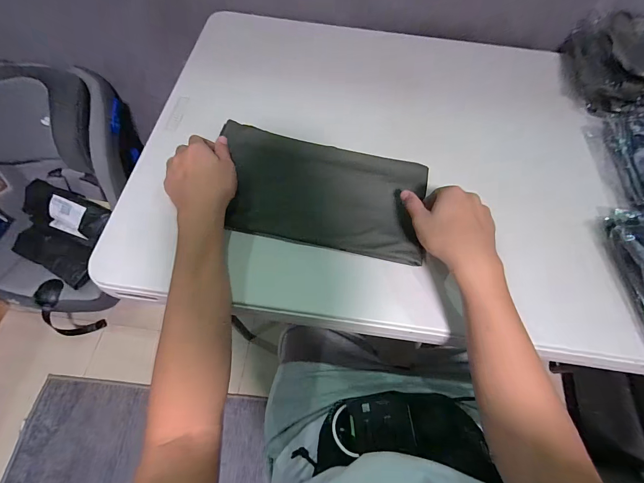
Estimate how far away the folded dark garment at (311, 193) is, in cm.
44.7
